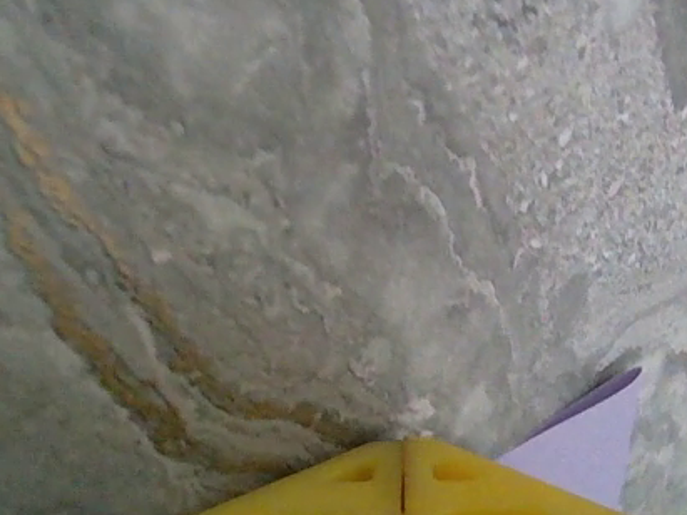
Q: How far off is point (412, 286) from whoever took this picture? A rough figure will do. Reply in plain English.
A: 9 cm or so.
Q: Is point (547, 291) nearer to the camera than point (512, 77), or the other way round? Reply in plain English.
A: Should be point (512, 77).
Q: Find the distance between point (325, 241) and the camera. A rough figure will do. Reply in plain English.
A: Maybe 8 cm.
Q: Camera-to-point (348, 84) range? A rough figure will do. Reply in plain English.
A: I'd say 7 cm.
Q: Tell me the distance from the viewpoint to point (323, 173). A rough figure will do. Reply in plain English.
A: The depth is 7 cm.
